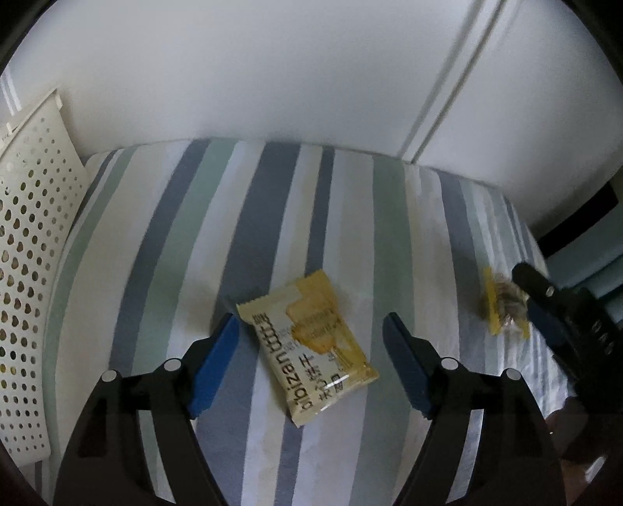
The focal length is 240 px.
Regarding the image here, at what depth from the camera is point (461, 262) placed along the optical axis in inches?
5.57

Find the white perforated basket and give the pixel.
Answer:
(30, 249)

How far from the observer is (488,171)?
197mm

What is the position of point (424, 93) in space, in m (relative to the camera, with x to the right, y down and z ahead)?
(0.087, -0.121, 0.136)

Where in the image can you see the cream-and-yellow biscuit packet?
(311, 343)

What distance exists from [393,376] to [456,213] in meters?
0.13

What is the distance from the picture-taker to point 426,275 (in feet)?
0.43

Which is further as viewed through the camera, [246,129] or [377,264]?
[246,129]

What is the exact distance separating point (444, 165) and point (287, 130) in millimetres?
152

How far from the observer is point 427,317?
12.2cm

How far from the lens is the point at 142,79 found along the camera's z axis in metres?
0.11

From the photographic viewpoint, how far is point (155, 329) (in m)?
0.10

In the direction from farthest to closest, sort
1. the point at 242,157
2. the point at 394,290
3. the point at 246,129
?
the point at 246,129 → the point at 242,157 → the point at 394,290

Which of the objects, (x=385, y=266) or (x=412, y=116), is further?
(x=412, y=116)

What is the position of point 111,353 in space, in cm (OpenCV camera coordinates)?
(-10.3, 5.2, 8.7)

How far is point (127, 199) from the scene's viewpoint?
121mm

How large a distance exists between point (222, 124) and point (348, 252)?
14.0 cm

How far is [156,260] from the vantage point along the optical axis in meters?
0.11

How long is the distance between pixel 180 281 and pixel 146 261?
0.082 ft
